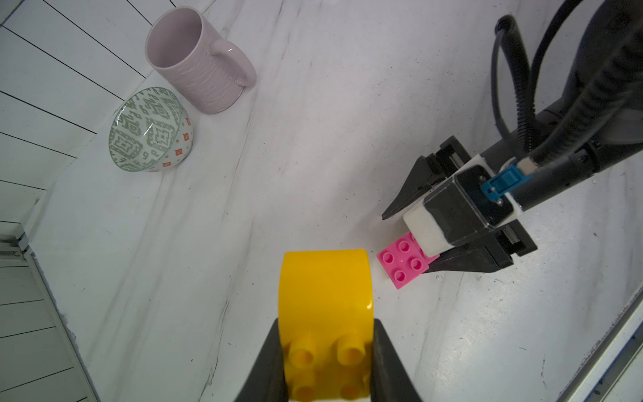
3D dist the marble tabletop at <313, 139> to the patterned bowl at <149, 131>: 25.0 cm.
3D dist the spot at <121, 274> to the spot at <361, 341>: 39.6 cm.
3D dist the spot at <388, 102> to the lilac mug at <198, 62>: 24.5 cm.
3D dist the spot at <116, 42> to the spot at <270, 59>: 25.5 cm.
